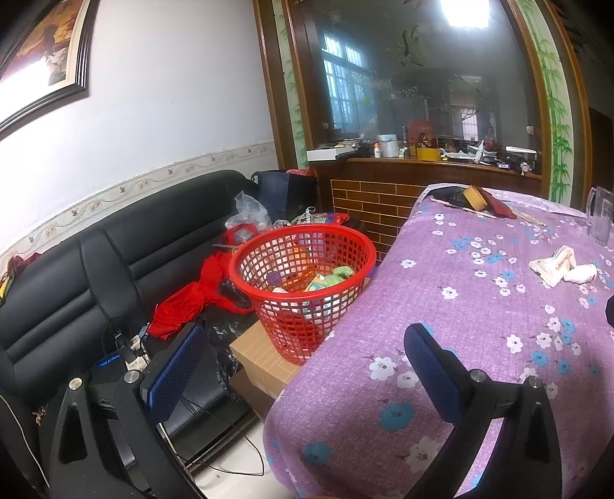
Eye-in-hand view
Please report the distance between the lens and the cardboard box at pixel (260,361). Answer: about 15.3 inches
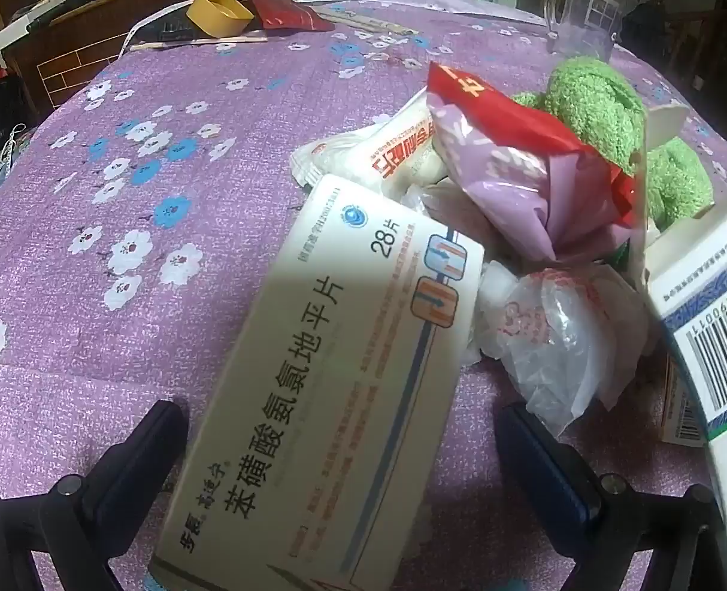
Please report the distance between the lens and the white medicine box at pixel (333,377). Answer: about 3.1 inches
